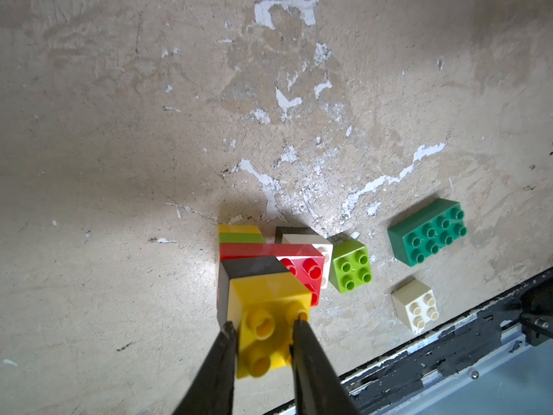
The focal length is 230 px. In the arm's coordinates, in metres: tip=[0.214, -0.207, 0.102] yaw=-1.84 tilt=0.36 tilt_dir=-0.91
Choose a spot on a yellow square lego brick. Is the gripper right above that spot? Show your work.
Yellow square lego brick: pixel (269, 300)
Spot straight below the gripper: (268, 334)
Offset right in the image ≈ 0.000 m
Offset up in the image ≈ 0.016 m
Image right, in the arm's axes = (cos(yaw), sin(yaw)) = (cos(-1.84), sin(-1.84)) = (-0.266, -0.964)
Image up, in the arm's axes = (-sin(yaw), cos(yaw)) = (0.964, -0.266)
Move = offset right * image right + offset up * image up = 0.000 * (-0.266, -0.964) + 0.016 * (0.964, -0.266) = (0.015, -0.004) m
New position = tip + move = (0.214, -0.207) + (0.015, -0.004) = (0.229, -0.211) m
Length of the move = sqrt(0.015^2 + (-0.004)^2) = 0.016 m
Lined up (within 0.02 m)? 0.016 < 0.02, so yes
